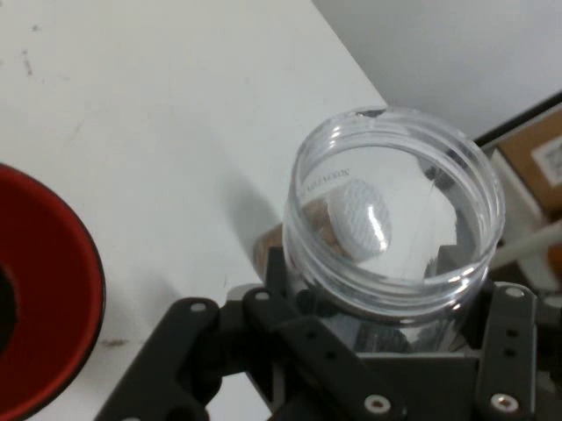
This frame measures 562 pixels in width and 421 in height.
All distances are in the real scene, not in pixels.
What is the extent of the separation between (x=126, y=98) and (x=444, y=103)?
0.812m

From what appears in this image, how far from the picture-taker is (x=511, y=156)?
1289 millimetres

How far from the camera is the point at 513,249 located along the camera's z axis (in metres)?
1.175

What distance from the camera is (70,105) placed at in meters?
0.440

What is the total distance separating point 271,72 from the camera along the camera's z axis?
0.649 m

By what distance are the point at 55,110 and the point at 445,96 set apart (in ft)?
2.869

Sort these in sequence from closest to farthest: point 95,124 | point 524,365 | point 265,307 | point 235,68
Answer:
1. point 524,365
2. point 265,307
3. point 95,124
4. point 235,68

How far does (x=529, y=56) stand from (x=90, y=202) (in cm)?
90.5

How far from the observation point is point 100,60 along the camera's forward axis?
0.481 meters

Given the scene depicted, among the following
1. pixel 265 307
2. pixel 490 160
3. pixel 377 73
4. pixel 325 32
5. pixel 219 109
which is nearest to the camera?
pixel 265 307

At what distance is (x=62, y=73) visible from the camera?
44.9 cm

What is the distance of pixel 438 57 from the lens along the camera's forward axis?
1067mm

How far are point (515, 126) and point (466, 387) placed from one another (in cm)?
88.6

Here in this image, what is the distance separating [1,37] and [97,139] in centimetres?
10.7

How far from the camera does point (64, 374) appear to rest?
0.292 m

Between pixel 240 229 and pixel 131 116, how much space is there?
0.469ft

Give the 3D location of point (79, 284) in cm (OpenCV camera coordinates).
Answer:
(-12.5, 4.6, 32.9)

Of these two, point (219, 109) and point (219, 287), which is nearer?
point (219, 287)

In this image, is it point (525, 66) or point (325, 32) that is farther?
point (525, 66)

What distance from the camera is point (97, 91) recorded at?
1.524ft

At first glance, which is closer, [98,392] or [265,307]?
[265,307]

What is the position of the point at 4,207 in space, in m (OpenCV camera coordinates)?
(-0.170, -0.001, 0.330)

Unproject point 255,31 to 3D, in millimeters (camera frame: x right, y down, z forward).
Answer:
(-32, -223, 665)
